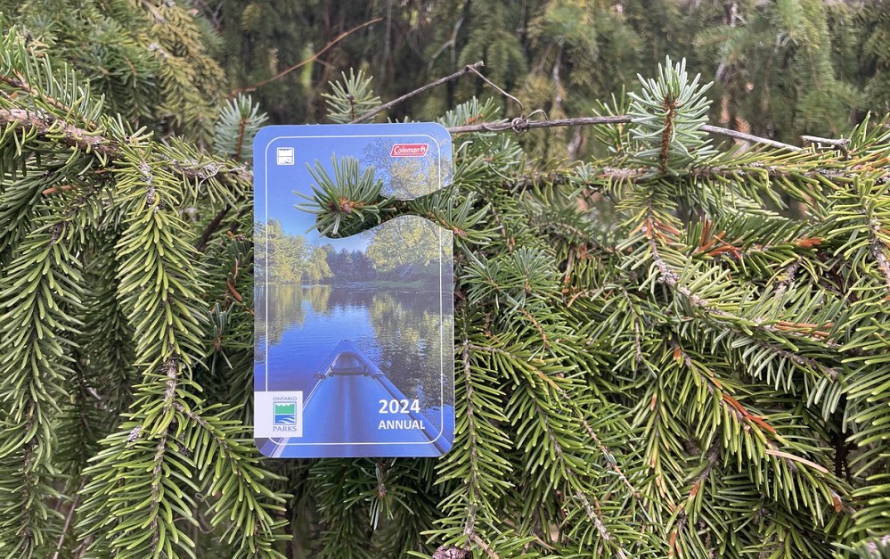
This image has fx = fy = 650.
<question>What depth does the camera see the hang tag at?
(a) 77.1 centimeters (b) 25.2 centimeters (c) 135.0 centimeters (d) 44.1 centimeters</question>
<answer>b</answer>
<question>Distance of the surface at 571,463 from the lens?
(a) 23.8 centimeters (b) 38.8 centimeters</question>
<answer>a</answer>
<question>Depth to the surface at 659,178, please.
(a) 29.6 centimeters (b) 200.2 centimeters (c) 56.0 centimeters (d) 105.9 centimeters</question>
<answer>a</answer>
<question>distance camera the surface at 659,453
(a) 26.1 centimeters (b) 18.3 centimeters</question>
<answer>a</answer>
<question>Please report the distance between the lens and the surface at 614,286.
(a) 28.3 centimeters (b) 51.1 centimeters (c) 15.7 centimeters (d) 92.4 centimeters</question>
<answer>a</answer>
